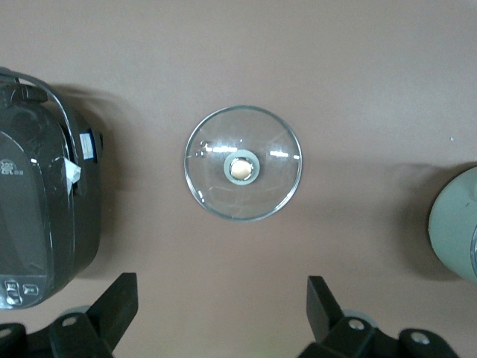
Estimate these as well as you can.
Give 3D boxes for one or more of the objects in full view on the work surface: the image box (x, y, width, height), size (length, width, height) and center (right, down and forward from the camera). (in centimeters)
- clear glass lid: [185, 106, 117, 116]; [23.6, 23.1, 5.3]; [0.9, -2.4, 57.4] cm

